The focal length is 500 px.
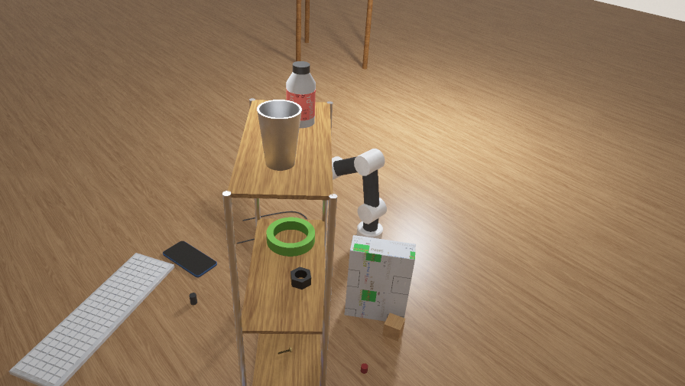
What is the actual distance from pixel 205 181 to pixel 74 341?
29.37 inches

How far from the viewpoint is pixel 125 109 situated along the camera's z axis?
2249mm

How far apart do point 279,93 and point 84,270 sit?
1367 mm

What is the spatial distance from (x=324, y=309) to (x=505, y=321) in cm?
68.9

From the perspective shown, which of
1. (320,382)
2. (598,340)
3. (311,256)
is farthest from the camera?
(598,340)

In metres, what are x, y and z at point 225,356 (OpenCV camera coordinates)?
(-0.281, 0.391, 1.201)

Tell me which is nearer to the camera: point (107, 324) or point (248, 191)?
point (248, 191)

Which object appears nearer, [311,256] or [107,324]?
[311,256]

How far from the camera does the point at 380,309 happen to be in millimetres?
1297

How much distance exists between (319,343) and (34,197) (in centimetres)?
112.5

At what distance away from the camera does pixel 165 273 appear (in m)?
1.401

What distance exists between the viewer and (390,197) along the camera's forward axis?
1797 millimetres

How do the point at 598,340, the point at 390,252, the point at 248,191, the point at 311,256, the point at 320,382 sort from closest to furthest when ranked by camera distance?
the point at 248,191, the point at 320,382, the point at 311,256, the point at 390,252, the point at 598,340

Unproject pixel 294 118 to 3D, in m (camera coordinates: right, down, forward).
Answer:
(-0.070, -0.109, 0.732)

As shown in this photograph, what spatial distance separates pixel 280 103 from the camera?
2.540 feet

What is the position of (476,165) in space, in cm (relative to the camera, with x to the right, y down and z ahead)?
(54.1, -11.3, 202.2)

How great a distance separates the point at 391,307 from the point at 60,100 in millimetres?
1873

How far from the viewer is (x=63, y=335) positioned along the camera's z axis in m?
1.205

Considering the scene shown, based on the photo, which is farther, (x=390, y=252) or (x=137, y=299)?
(x=137, y=299)

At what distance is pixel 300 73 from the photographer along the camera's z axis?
857 mm

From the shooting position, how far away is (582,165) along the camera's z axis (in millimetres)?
2072

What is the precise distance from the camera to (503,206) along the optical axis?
1790 mm

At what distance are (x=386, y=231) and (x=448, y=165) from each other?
52.1 cm
